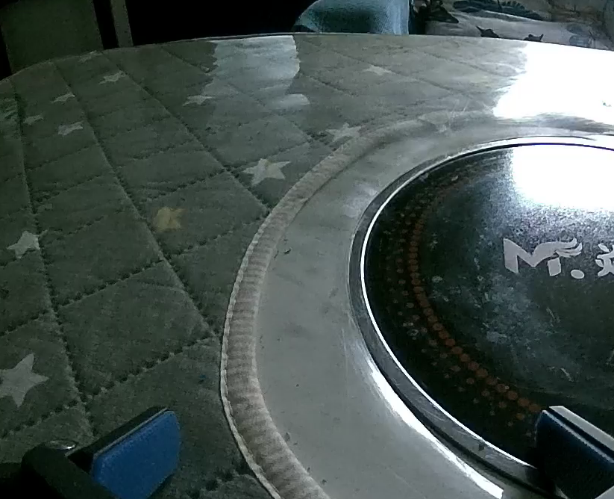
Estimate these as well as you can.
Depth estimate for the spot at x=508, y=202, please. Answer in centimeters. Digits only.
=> 23.6
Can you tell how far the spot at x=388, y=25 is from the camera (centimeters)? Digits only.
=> 114.2
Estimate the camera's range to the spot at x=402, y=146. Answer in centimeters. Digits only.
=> 28.7
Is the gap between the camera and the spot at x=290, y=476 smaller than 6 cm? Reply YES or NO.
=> NO
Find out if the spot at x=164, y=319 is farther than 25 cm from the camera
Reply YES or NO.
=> NO
